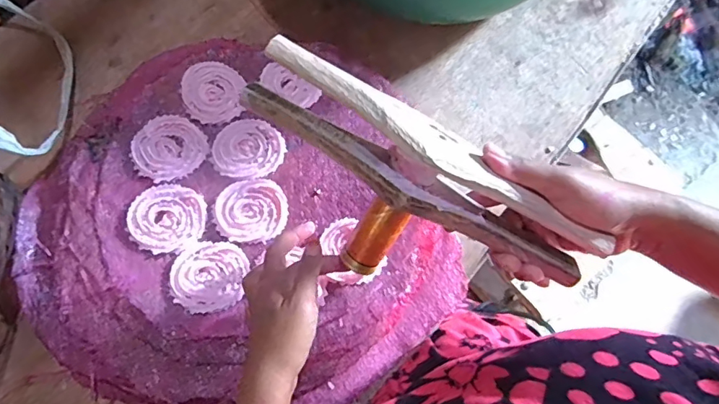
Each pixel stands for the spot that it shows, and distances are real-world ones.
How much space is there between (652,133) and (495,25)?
4.339 feet

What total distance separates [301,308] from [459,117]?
333 millimetres

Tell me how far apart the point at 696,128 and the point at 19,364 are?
1955 mm

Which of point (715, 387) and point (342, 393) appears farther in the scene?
point (342, 393)

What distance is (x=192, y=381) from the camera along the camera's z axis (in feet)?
1.449

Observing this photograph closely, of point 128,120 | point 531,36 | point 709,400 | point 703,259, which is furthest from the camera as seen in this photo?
point 531,36

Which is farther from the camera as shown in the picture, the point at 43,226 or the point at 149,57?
the point at 149,57

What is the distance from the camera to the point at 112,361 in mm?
447

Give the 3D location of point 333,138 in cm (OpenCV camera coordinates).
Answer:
(-2.0, -4.9, 37.4)

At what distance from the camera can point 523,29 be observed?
639 millimetres

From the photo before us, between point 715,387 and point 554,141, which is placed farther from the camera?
point 554,141

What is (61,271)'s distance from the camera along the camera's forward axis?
0.477 metres

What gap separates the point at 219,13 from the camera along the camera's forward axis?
0.621 m

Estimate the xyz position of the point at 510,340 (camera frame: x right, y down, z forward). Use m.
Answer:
(0.141, 0.129, 0.465)

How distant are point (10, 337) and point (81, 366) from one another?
0.287 ft

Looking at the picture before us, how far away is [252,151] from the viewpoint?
53.4 centimetres

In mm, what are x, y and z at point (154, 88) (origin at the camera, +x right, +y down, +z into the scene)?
(-237, -131, 551)

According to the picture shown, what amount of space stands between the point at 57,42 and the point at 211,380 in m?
0.461

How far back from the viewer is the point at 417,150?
1.131ft

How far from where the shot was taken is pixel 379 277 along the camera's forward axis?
19.43 inches

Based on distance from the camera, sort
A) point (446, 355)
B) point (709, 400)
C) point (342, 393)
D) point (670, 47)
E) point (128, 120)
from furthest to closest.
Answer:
point (670, 47)
point (128, 120)
point (342, 393)
point (446, 355)
point (709, 400)

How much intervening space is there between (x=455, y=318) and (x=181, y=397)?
27.9 centimetres

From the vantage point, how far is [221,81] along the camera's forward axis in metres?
0.555
